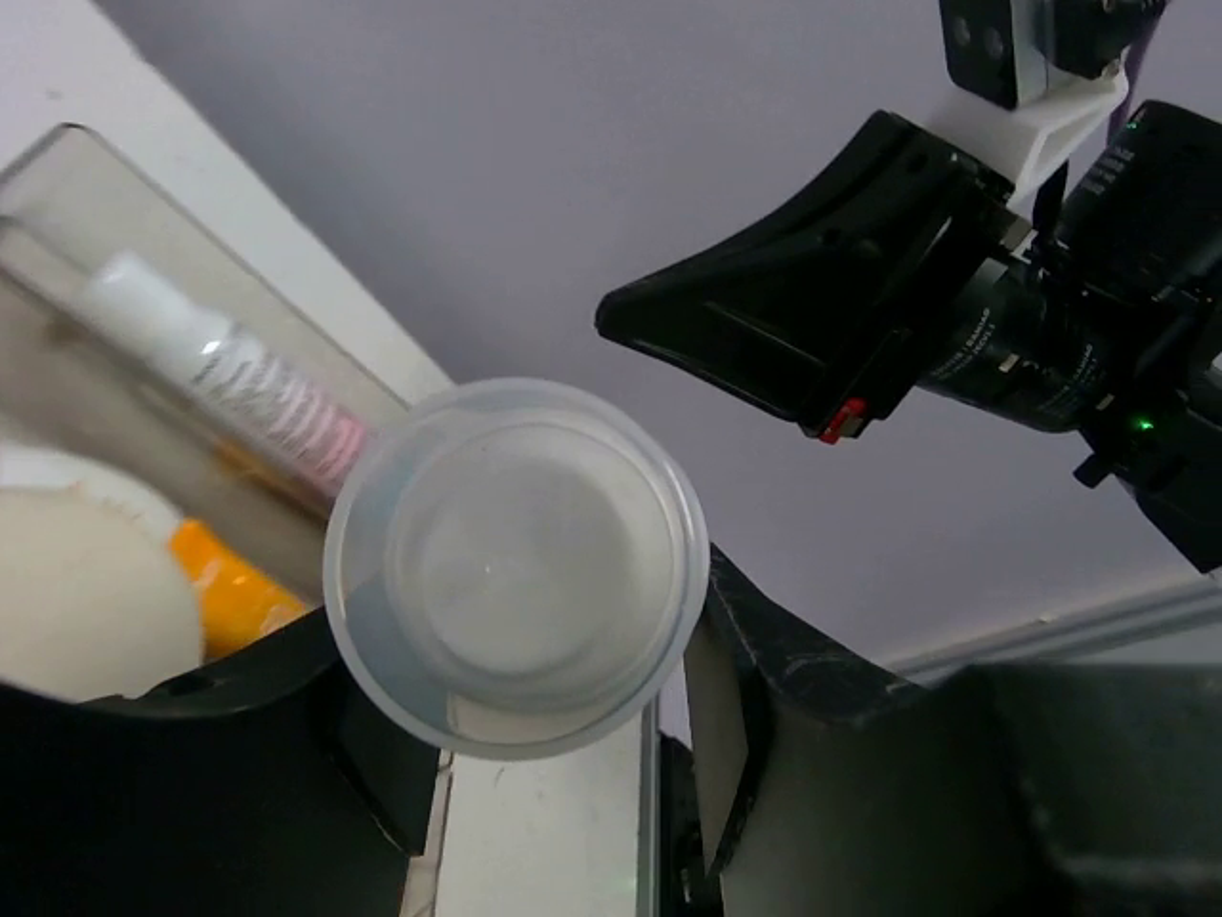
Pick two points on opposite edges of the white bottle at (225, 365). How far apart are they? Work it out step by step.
True size ≈ 3.7 cm
Endpoints: (197, 404), (251, 332)
Size in pixels = √((251 - 197)² + (404 - 332)²) = 90 px
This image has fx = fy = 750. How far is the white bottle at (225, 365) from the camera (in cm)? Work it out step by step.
Distance = focal length · true size / size in pixels = 750 · 3.7 / 90 = 30.8 cm
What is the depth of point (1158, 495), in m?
0.28
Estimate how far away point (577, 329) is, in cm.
54.9
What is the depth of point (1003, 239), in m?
0.23
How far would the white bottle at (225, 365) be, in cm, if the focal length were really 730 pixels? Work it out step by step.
Distance = focal length · true size / size in pixels = 730 · 3.7 / 90 = 30.0 cm
